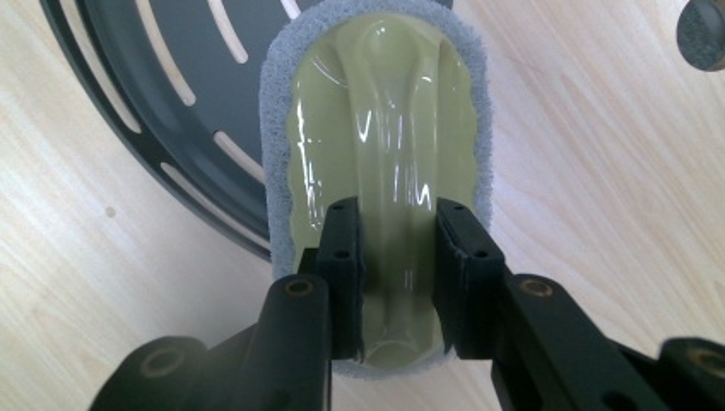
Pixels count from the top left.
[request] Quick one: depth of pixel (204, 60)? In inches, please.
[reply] 8.7 in
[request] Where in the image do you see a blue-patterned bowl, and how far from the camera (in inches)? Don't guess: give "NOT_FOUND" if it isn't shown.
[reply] NOT_FOUND
